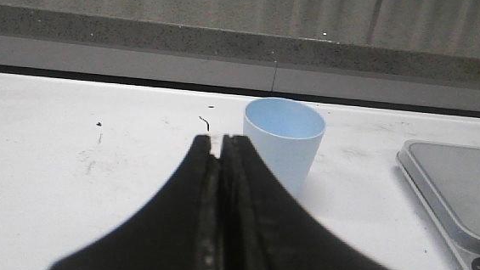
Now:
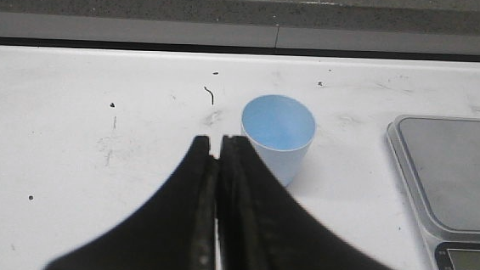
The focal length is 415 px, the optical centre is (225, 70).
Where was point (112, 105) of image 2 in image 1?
[99, 124]
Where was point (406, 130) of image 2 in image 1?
[418, 153]
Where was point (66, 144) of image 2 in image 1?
[43, 153]
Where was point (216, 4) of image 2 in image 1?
[215, 36]
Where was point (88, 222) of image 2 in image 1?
[59, 225]
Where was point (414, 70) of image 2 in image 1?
[414, 118]
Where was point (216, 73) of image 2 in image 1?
[211, 107]
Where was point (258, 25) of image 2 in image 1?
[256, 61]
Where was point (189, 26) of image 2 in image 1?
[186, 60]
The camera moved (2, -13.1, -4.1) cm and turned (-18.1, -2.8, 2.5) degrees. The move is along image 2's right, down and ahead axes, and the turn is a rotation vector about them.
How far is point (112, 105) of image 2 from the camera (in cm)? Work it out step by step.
In image 1: (99, 124)
Lens distortion: small
With the camera's turn undone = (99, 124) rotated by (18.1, 2.8, -2.5) degrees = (120, -3)
Shift in y = -3 − 105 = -108 px
Pixels from centre = -3 − 70 = -73 px
Depth = (focal length × move down − pixels from centre × move ahead) / shift = (415 × (-13.1) − (-73) × (-4.1)) / (-108) = (-5436.5 − 299.3) / (-108) = -5735.8 / (-108) = 53.1 cm
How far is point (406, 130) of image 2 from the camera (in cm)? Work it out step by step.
In image 1: (418, 153)
Lens distortion: small
With the camera's turn undone = (418, 153) rotated by (18.1, 2.8, -2.5) degrees = (442, 12)
Shift in y = 12 − 130 = -118 px
Pixels from centre = 12 − 70 = -58 px
Depth = (focal length × move down − pixels from centre × move ahead) / shift = (415 × (-13.1) − (-58) × (-4.1)) / (-118) = (-5436.5 − 237.8) / (-118) = -5674.3 / (-118) = 48.1 cm
